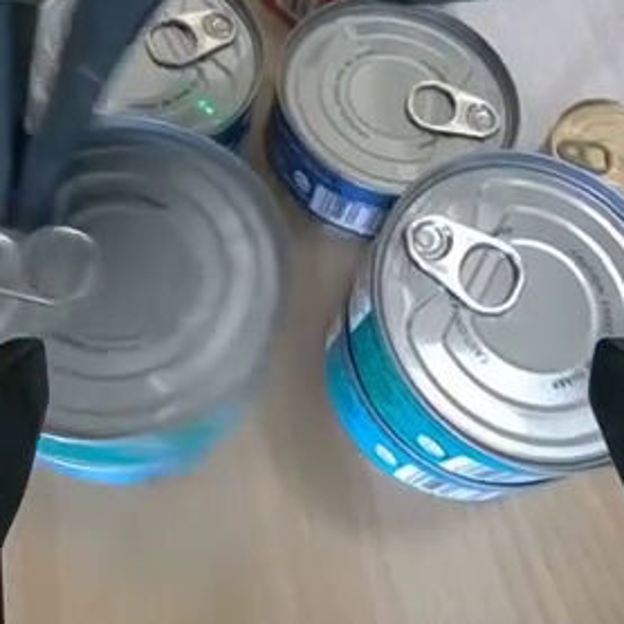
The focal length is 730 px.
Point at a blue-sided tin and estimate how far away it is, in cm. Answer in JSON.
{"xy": [517, 268], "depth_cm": 18.7}
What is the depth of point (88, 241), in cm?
18.7
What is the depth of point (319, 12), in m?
0.261
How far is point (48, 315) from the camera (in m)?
0.180
